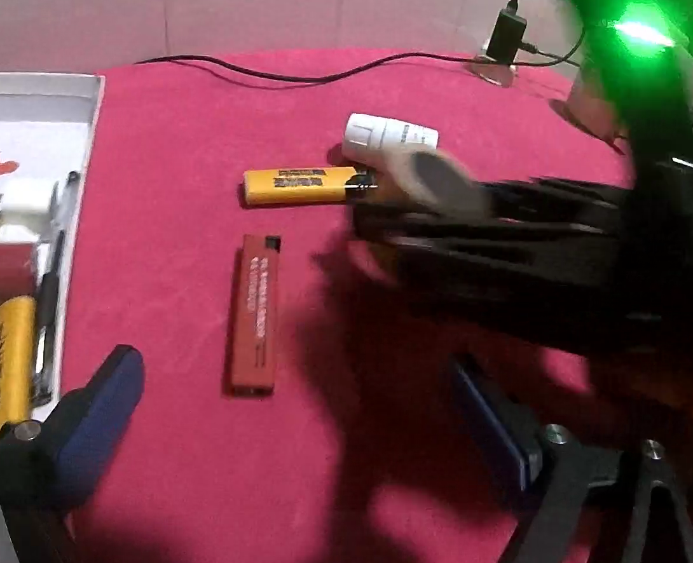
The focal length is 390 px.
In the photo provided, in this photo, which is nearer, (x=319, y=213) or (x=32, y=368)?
(x=32, y=368)

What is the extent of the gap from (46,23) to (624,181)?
24.75 inches

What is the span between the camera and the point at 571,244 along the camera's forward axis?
102 mm

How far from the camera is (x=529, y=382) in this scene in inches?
7.15

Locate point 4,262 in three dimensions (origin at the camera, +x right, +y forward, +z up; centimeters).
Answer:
(-14.3, 11.9, 0.5)

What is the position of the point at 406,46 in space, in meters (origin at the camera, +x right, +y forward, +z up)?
(0.091, 0.456, 0.311)

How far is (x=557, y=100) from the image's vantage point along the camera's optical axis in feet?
1.54

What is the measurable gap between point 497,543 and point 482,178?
246mm

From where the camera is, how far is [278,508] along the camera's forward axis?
0.13m

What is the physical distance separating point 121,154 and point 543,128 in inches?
16.68

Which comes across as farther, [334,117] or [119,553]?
[334,117]

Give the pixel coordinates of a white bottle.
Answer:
(391,136)

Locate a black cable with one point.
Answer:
(299,80)

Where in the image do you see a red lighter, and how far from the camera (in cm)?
(255, 314), 16.2 cm

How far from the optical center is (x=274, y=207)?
0.723 feet

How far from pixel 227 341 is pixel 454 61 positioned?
47.9 cm

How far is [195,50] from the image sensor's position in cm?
33.8

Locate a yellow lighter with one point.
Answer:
[295,185]

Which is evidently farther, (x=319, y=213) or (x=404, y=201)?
(x=319, y=213)

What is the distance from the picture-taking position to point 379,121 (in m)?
0.24

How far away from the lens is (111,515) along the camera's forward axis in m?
0.11

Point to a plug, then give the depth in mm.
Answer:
(508, 35), 388 mm
